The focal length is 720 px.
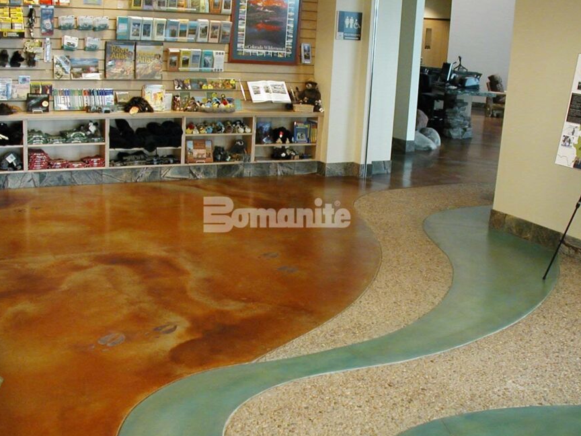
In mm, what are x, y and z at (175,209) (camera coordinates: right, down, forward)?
(-1220, -89, 7631)

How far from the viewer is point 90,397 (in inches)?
151

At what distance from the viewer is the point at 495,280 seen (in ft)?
19.3

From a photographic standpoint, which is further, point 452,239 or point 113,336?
point 452,239

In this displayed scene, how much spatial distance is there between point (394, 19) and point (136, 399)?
23.3 feet

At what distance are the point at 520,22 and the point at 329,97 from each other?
3.16 meters

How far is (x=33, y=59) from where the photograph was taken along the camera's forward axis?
7964 millimetres

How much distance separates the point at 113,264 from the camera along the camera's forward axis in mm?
5882

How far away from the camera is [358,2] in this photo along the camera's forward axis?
9411 millimetres

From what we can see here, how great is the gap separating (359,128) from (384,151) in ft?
1.87

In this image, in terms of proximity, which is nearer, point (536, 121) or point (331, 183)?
point (536, 121)

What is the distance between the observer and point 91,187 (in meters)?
8.38

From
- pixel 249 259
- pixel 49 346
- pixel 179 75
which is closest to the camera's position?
pixel 49 346

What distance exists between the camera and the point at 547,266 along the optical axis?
6302 mm

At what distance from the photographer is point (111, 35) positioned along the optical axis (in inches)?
333

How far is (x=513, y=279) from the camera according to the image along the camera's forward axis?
19.5 ft

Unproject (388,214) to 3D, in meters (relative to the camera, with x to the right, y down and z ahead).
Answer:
(1.07, -0.03, 7.92)

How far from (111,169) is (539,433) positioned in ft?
20.3

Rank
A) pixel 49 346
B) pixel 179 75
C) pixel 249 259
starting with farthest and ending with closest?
pixel 179 75 > pixel 249 259 > pixel 49 346

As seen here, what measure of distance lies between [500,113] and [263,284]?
50.2 ft

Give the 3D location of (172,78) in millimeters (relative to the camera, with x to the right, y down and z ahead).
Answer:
(-1472, -1740, 8990)

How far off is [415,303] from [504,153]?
251 centimetres
